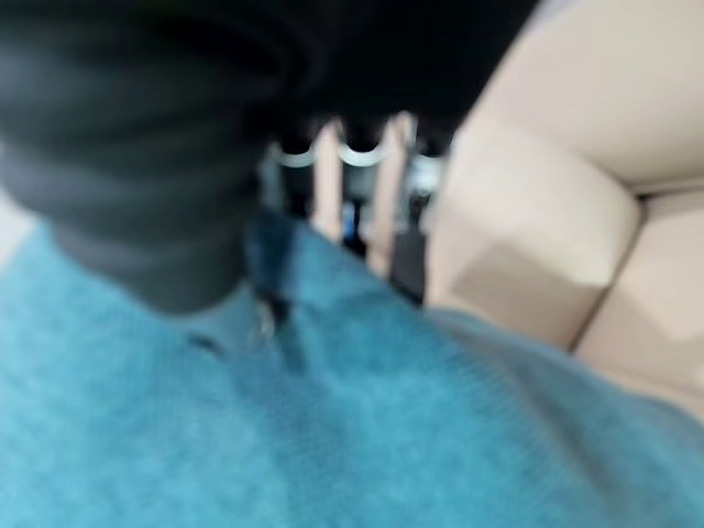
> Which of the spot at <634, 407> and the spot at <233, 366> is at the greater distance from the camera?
The spot at <634, 407>.
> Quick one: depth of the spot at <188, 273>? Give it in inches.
Roughly 2.5 inches.
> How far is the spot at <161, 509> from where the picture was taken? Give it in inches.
Roughly 2.5 inches.
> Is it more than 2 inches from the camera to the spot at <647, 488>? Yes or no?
Yes.
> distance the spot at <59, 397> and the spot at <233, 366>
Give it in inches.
Roughly 1.3 inches.
